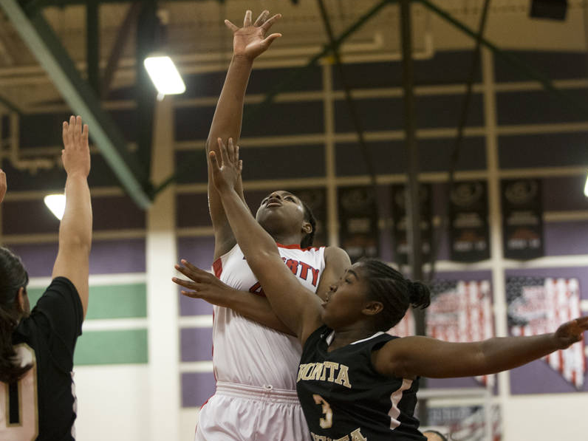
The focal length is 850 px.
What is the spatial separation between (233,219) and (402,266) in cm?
1048

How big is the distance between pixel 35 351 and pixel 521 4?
42.5 ft

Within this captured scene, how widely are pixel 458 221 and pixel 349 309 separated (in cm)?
1080

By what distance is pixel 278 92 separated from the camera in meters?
12.0

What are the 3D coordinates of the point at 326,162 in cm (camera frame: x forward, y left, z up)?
(1426, -55, 98)

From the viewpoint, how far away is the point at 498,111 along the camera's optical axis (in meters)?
14.3

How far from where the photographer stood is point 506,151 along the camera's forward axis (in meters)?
14.1

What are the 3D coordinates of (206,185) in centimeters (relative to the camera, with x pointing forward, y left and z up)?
(1438, 149, 60)

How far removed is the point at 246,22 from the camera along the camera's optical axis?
155 inches

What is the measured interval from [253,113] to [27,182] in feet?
14.4

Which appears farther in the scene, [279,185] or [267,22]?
[279,185]

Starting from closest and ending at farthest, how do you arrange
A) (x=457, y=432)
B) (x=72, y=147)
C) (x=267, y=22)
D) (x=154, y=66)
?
(x=72, y=147) < (x=267, y=22) < (x=154, y=66) < (x=457, y=432)

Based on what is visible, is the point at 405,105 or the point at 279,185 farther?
the point at 279,185

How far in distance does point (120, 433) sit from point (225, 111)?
1082 cm

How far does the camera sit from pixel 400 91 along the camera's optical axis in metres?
14.5

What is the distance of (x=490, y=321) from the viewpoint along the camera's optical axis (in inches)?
526

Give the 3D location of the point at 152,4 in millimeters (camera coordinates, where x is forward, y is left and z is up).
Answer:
(12684, 2129, 3246)

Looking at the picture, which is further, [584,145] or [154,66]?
[584,145]

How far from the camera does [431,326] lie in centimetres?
1337

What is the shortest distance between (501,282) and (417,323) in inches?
159

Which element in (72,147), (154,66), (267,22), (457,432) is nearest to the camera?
(72,147)

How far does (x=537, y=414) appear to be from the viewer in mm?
13202

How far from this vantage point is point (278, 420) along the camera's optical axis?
3439 millimetres
